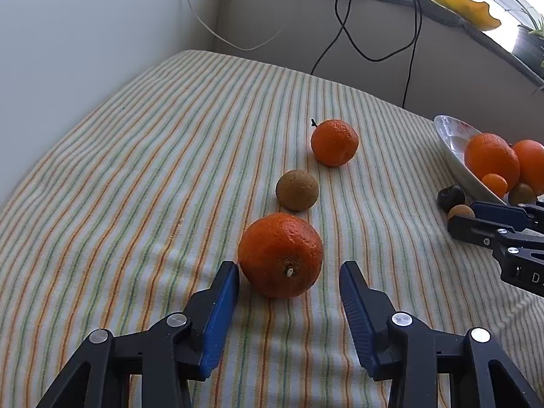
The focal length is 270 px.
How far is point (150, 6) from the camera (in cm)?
21.6
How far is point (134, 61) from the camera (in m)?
0.235
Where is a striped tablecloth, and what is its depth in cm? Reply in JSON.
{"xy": [127, 178], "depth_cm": 14.8}
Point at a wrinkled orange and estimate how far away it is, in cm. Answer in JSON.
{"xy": [280, 254], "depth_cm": 10.6}
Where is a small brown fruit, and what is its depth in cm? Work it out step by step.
Pixel: (297, 190)
Edges: (281, 206), (312, 175)
Apparent size = √((312 - 281)² + (206 - 175)²) = 44 px
Real size ≈ 2.6 cm
Depth = focal length · real size / apparent size = 270 · 2.6 / 44 = 16.0 cm
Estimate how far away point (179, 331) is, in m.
0.070
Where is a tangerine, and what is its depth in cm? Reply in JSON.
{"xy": [334, 143], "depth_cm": 19.5}
